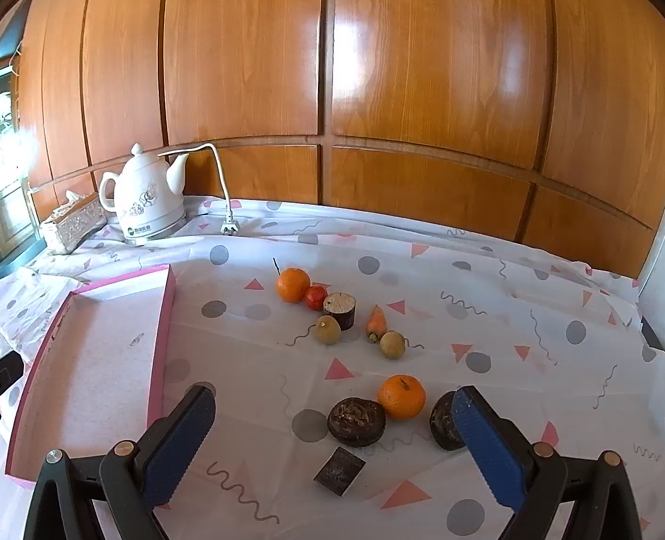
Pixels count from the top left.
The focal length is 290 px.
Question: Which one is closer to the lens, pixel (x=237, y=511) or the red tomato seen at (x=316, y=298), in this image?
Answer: Pixel (x=237, y=511)

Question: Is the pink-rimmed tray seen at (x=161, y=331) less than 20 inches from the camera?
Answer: Yes

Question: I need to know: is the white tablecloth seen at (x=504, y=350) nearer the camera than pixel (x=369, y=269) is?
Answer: Yes

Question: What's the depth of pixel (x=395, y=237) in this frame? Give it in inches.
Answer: 18.7 inches

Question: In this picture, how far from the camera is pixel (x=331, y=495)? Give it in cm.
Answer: 15.7 centimeters

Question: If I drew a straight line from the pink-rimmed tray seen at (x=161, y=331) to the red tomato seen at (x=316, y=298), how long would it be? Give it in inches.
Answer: 7.0 inches

